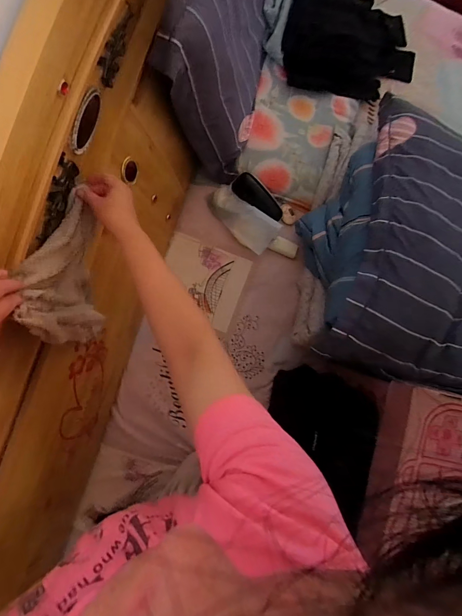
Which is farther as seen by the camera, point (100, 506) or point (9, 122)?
point (100, 506)

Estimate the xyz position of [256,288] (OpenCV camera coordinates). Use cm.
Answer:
(7.6, -6.0, 94.7)

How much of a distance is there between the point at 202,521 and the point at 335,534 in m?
0.096

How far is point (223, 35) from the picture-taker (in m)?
0.593

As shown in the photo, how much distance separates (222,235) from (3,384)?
2.115 feet

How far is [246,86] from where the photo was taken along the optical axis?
30.63 inches

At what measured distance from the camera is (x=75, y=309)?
0.490 meters

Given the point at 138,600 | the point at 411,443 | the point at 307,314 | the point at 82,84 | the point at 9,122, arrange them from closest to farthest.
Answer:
the point at 138,600
the point at 9,122
the point at 82,84
the point at 411,443
the point at 307,314

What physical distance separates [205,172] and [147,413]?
71.1 cm

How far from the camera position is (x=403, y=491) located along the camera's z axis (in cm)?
64.6

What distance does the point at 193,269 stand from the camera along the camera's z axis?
925 mm

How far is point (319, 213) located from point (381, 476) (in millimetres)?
663

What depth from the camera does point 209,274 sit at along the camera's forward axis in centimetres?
92.8

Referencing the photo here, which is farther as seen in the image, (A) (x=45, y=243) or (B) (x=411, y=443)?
(B) (x=411, y=443)

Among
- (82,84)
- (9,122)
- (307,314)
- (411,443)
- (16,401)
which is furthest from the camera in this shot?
(307,314)

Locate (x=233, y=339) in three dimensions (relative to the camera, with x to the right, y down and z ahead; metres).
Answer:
(0.006, 0.090, 0.936)

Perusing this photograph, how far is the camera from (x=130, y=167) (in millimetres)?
586

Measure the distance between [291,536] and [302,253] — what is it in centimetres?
78.7

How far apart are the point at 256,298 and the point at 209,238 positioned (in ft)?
0.748

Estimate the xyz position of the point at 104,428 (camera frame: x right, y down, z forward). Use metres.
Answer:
(-0.347, 0.327, 0.866)

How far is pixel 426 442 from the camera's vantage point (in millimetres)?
609

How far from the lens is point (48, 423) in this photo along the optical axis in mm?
596

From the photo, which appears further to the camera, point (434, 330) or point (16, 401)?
point (434, 330)
